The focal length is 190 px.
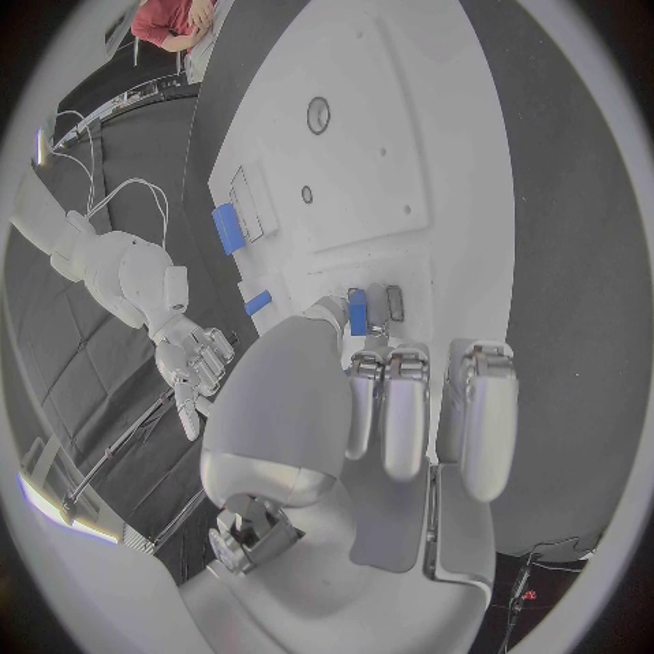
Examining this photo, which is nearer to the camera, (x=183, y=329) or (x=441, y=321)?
(x=441, y=321)

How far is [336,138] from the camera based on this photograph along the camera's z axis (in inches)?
3.87

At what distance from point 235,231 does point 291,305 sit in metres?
0.123

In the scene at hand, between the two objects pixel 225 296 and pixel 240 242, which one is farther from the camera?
pixel 225 296

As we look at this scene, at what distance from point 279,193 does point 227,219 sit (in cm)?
11.1

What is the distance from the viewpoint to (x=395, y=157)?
0.084 meters

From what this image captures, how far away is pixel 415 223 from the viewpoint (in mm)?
94

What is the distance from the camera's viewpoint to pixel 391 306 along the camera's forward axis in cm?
13.2

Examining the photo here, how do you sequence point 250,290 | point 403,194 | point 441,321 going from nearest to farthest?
point 403,194 < point 441,321 < point 250,290

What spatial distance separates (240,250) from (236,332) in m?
0.394

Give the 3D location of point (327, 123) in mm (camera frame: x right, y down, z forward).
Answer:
(0, -110, 96)

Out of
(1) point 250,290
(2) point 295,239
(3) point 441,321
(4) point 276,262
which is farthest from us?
(1) point 250,290

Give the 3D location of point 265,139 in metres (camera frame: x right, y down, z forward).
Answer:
(-0.062, -0.150, 0.143)

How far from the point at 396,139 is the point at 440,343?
11.5 cm

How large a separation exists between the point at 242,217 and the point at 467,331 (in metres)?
0.259

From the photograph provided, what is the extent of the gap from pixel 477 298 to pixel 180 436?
1.284 meters

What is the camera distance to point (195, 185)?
33.3cm

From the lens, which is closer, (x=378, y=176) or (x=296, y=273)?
(x=378, y=176)

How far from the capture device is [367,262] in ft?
0.442

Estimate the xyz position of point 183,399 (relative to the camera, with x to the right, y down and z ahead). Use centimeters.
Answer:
(-17.0, 6.8, 17.4)

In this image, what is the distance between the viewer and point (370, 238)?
0.390 feet

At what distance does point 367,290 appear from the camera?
13.2 centimetres

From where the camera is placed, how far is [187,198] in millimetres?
427
